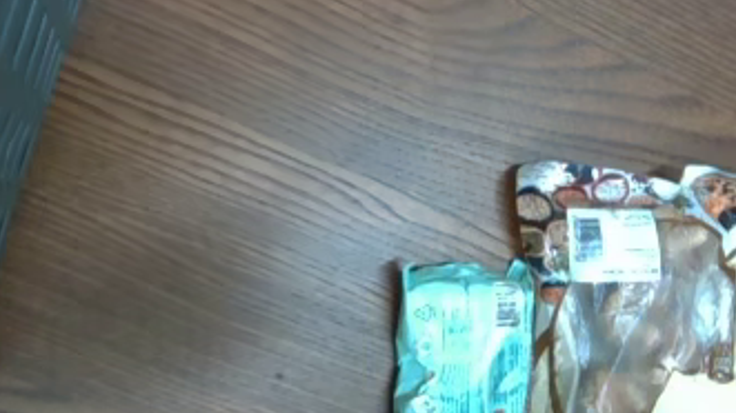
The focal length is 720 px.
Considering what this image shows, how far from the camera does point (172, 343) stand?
14.65 inches

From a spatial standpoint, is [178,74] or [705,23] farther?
[705,23]

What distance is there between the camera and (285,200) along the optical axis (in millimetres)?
385

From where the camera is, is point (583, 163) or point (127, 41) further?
point (583, 163)

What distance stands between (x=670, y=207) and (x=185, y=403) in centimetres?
28.2

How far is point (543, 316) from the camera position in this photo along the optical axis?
0.392 m

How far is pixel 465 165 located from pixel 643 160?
0.361ft

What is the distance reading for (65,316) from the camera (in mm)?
362

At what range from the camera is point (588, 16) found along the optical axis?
0.421 metres

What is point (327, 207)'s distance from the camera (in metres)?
0.389

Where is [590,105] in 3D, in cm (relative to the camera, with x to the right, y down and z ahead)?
(12.8, -5.8, 42.1)

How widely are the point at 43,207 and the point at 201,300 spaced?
9.1 centimetres

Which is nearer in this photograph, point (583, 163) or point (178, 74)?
point (178, 74)

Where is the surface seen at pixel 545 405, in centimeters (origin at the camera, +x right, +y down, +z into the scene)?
(9.8, 10.9, 39.0)

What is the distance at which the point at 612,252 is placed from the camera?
38.3cm

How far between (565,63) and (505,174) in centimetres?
7.3

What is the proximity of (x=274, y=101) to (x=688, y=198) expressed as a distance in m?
0.233

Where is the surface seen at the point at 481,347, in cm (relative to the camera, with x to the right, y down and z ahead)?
(6.0, 7.5, 38.0)

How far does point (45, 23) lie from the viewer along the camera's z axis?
266mm

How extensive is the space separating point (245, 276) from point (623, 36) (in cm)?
25.6

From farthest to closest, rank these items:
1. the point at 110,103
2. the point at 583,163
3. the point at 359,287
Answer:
the point at 583,163, the point at 359,287, the point at 110,103

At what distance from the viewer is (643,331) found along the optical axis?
15.39 inches

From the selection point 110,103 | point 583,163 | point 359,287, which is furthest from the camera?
point 583,163
